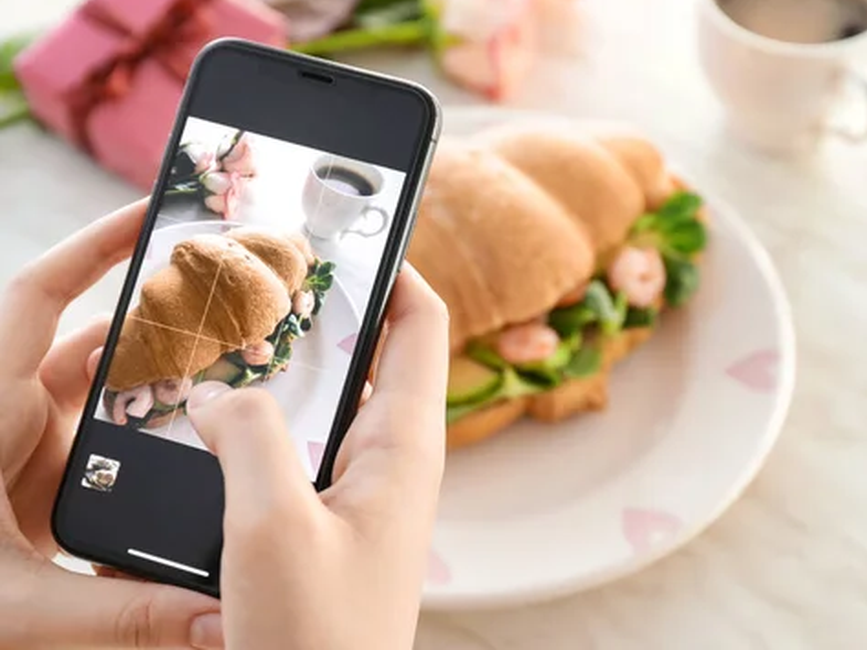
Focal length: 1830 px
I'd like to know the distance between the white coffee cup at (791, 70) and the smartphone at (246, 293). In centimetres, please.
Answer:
About 28.9 cm.
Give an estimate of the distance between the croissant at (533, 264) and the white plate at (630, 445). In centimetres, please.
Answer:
About 7.9 cm.
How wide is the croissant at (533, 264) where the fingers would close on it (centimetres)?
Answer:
About 9.7 cm.
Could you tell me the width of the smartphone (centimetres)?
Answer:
About 7.7 cm.
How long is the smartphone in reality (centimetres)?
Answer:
About 16.4 cm.
